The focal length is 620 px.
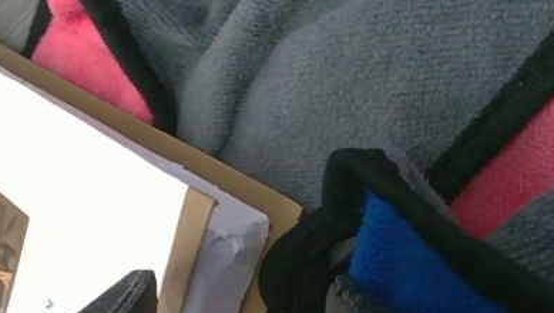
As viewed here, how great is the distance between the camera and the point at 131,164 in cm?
16.8

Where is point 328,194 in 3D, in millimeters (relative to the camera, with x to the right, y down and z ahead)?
(13, 10, 154)

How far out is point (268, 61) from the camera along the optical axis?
18.5 cm

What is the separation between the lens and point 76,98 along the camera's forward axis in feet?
0.776

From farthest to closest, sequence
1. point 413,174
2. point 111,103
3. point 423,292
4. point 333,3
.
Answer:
point 111,103 > point 333,3 > point 413,174 > point 423,292

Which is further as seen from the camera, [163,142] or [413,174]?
[163,142]

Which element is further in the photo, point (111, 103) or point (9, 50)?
point (9, 50)

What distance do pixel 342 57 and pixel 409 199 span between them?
5.5 cm

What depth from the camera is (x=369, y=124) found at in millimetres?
165

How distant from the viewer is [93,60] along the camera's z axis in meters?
0.247

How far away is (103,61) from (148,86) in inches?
1.78

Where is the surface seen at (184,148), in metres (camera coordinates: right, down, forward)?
(-0.030, -0.002, 0.198)

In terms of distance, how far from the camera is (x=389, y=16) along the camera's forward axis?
0.510 feet

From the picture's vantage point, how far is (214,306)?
161 millimetres

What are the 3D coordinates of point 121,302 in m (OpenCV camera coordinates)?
(-0.030, 0.028, 0.117)

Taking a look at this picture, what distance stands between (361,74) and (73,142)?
0.287 feet

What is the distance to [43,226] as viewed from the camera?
7.55 inches

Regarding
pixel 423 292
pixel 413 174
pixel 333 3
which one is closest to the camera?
pixel 423 292

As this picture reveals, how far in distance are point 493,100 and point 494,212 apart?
0.093 feet

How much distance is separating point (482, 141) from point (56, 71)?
18.0 cm

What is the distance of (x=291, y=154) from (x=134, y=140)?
0.061 m

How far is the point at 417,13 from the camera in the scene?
151 mm

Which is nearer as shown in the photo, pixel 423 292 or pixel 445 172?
pixel 423 292
